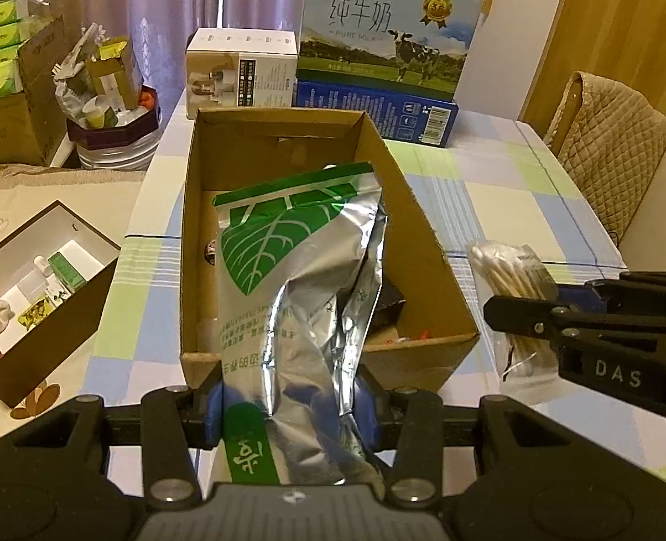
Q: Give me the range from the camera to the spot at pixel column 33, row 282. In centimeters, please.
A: 68.0
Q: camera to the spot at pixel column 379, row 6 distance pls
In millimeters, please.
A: 529
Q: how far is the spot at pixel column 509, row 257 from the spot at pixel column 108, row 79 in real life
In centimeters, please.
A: 117.4
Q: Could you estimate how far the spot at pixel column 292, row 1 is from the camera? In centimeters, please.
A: 136.9
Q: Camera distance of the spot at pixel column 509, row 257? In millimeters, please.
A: 203
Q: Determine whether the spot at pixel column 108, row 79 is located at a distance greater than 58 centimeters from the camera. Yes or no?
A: yes
